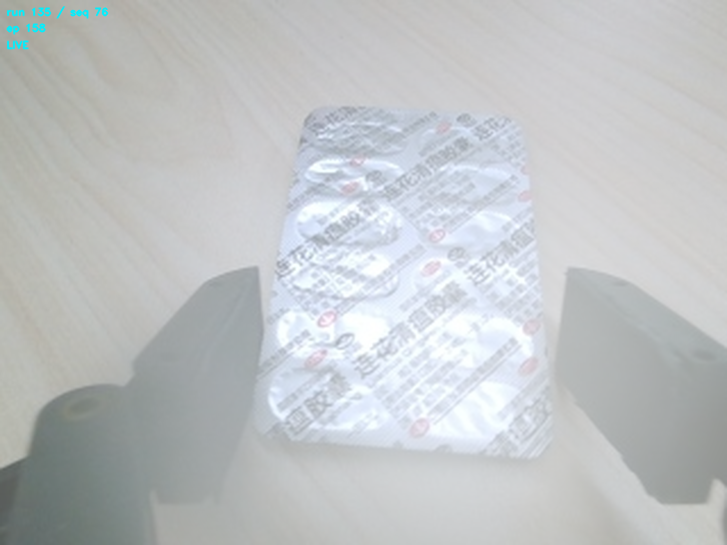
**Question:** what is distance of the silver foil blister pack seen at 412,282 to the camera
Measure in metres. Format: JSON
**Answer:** {"result_m": 0.100}

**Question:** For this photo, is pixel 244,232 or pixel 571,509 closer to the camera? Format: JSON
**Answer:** {"result": "pixel 571,509"}

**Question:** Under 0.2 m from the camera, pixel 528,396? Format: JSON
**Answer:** {"result": true}

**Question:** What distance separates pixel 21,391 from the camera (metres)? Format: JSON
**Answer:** {"result_m": 0.105}

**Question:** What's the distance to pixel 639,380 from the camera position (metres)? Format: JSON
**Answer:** {"result_m": 0.070}

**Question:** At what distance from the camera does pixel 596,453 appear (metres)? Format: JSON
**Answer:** {"result_m": 0.098}

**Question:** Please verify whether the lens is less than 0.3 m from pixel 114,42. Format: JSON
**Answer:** {"result": true}

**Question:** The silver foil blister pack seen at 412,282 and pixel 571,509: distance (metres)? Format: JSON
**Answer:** {"result_m": 0.053}

